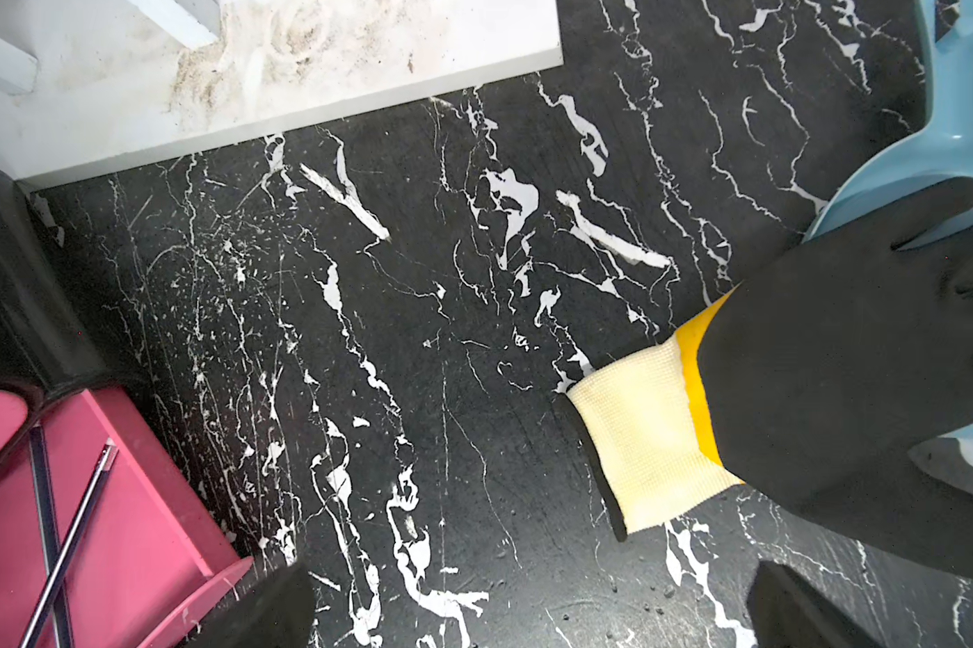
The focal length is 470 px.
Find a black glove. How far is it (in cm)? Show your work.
Location: (896, 368)
Edge pixels: (842, 534), (892, 203)
Size in pixels = sqrt((892 - 842)^2 + (534 - 203)^2) = 335 px
Real size ≈ 13.9 cm
Distance = focal length * real size / size in pixels = 470 * 13.9 / 335 = 19.5 cm
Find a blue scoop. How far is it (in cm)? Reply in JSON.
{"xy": [970, 44], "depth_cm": 20.8}
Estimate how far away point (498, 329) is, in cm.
27.0
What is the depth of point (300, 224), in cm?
30.3
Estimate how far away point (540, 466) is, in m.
0.257
